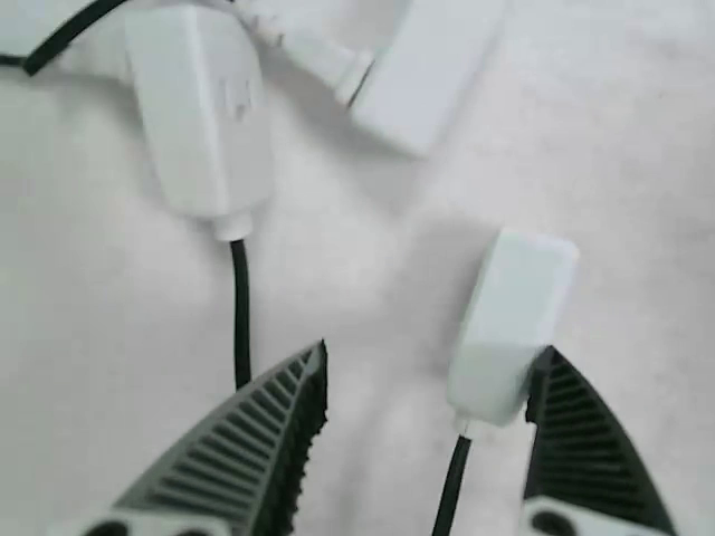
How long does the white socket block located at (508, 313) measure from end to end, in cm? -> It's 5.7 centimeters long.
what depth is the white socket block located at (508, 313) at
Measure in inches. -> I'd estimate 5.0 inches.
